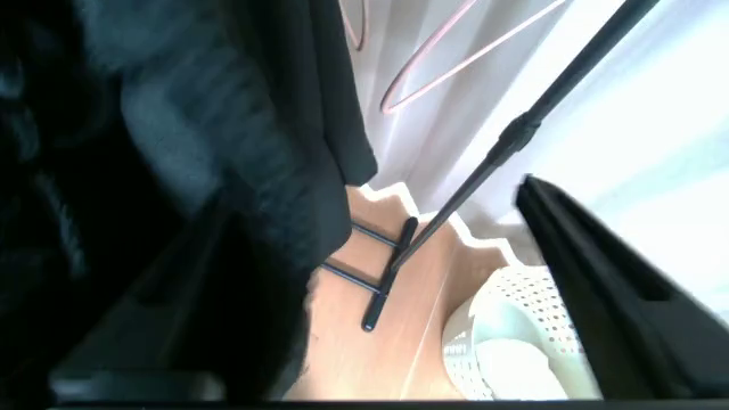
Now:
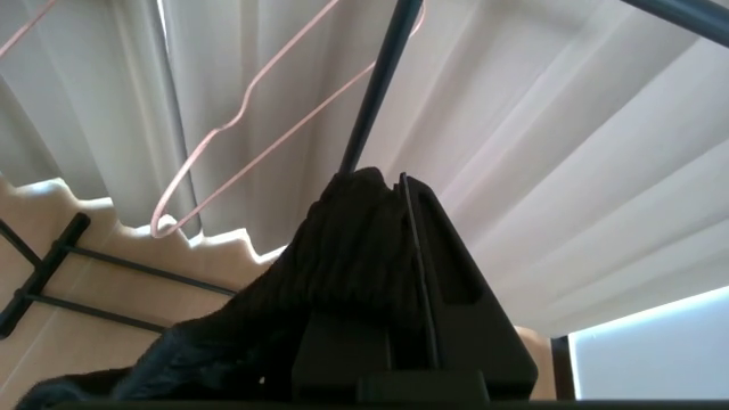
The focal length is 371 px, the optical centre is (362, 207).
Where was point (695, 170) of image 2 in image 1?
out of view
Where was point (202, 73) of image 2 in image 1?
out of view
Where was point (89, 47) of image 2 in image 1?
out of view
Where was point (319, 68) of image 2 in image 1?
out of view
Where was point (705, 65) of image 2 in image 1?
out of view
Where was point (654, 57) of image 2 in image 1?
out of view
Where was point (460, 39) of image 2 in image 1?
out of view
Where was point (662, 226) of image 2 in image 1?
out of view
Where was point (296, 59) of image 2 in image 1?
out of view
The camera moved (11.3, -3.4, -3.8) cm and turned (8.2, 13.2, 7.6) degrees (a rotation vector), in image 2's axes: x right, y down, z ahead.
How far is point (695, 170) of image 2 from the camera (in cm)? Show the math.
Same point in image 1: out of view, so can't triangulate
Depth ~ 68.5 cm
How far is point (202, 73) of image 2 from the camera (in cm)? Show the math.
Same point in image 1: out of view, so can't triangulate
Depth ~ 73.9 cm
